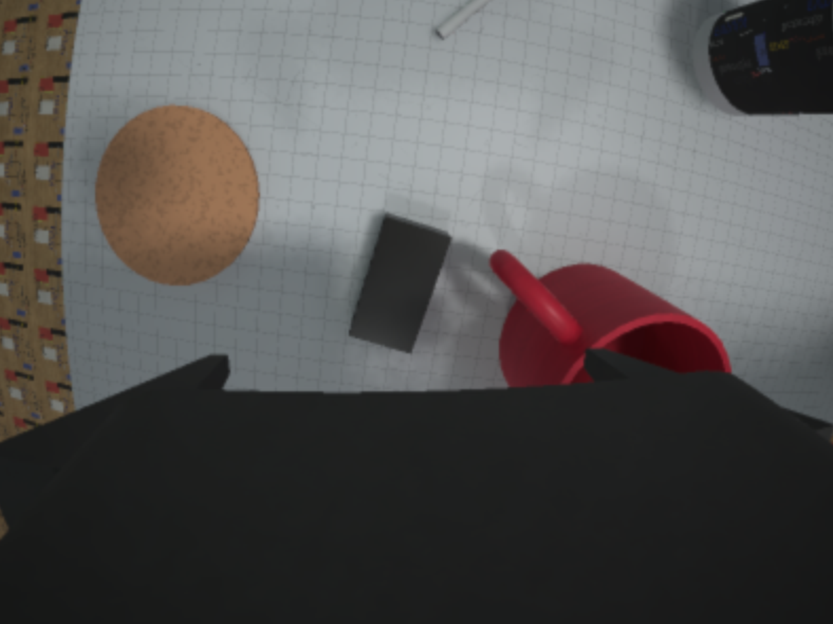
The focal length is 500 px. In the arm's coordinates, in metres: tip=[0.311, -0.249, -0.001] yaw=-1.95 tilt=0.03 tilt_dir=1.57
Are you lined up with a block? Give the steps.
Block: at (398, 282)
Where the gripper would land: (401, 280)
Offset right in the image ~ -0.001 m
Offset up in the image ~ 0.000 m
Image right, in the arm's axes = (cos(yaw), sin(yaw)) = (cos(-1.95), sin(-1.95)) = (-0.370, -0.929)
Image up, in the arm's axes = (-sin(yaw), cos(yaw)) = (0.929, -0.370)
Move = offset right * image right + offset up * image up = -0.001 * (-0.370, -0.929) + 0.000 * (0.929, -0.370) = (0.000, 0.001) m
Target = tip + move = (0.311, -0.249) + (0.000, 0.001) = (0.311, -0.248) m
Length of the move = sqrt(0.000**2 + 0.001**2) = 0.001 m
Lined up (within 0.02 m)? 0.001 < 0.02, so yes
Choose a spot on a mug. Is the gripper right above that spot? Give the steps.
Mug: at (597, 324)
Where the gripper would land: (401, 280)
Offset right in the image ~ 0.069 m
Offset up in the image ~ -0.003 m
Image right, in the arm's axes = (cos(yaw), sin(yaw)) = (cos(-1.95), sin(-1.95)) = (-0.370, -0.929)
Image up, in the arm's axes = (-sin(yaw), cos(yaw)) = (0.929, -0.370)
Move = offset right * image right + offset up * image up = 0.069 * (-0.370, -0.929) + (-0.003) * (0.929, -0.370) = (-0.028, -0.063) m
Target = tip + move = (0.311, -0.249) + (-0.028, -0.063) = (0.283, -0.312) m
Length of the move = sqrt((-0.028)**2 + (-0.063)**2) = 0.069 m
Lined up (within 0.02 m)? 0.069 >= 0.02, so no
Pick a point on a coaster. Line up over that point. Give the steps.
Coaster: at (176, 195)
Where the gripper would land: (401, 280)
Offset right in the image ~ -0.106 m
Offset up in the image ~ 0.039 m
Image right, in the arm's axes = (cos(yaw), sin(yaw)) = (cos(-1.95), sin(-1.95)) = (-0.370, -0.929)
Image up, in the arm's axes = (-sin(yaw), cos(yaw)) = (0.929, -0.370)
Move = offset right * image right + offset up * image up = -0.106 * (-0.370, -0.929) + 0.039 * (0.929, -0.370) = (0.075, 0.084) m
Target = tip + move = (0.311, -0.249) + (0.075, 0.084) = (0.386, -0.165) m
Length of the move = sqrt(0.075**2 + 0.084**2) = 0.113 m
Lined up before moving (within 0.02 m)? 0.113 >= 0.02, so no
